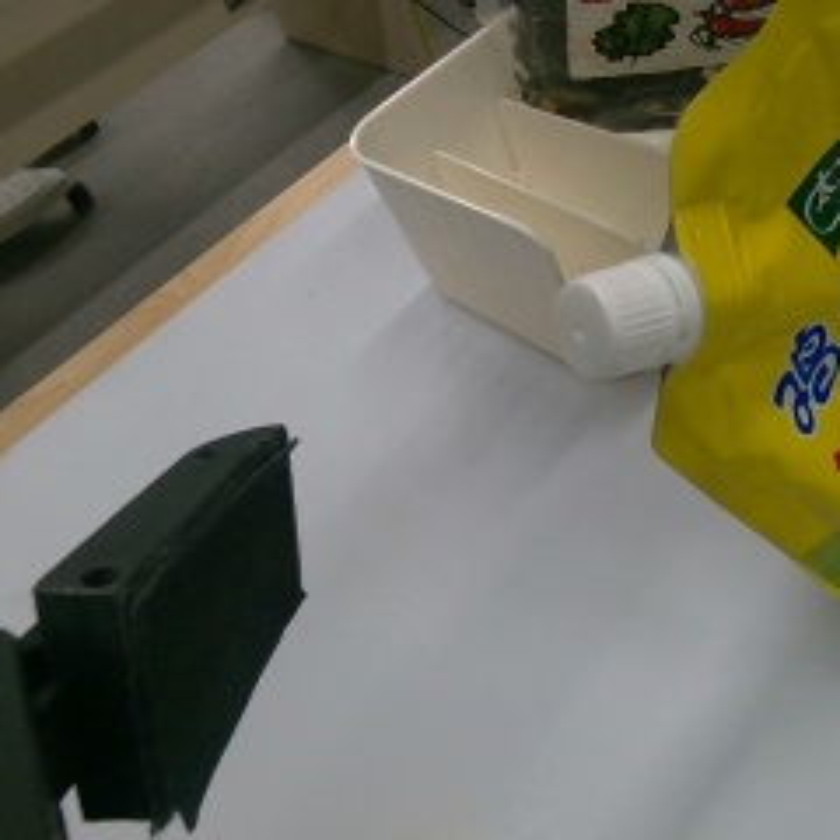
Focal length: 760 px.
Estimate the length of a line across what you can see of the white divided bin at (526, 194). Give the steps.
Physical span ≈ 9.8 cm
Opposite edges: (427, 272), (570, 119)
Span in the image = √((570 − 427)² + (272 − 119)²) = 209 px
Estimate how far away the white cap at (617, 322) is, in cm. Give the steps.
Physical span ≈ 2.6 cm
Opposite edges: (561, 340), (698, 297)
Span in the image = √((698 − 561)² + (340 − 297)²) = 144 px
Distance from the camera = focal length × physical span / span in the image = 760 × 2.6 / 144 = 13.7 cm
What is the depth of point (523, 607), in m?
0.281
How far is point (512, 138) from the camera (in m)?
0.387
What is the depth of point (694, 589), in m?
0.271
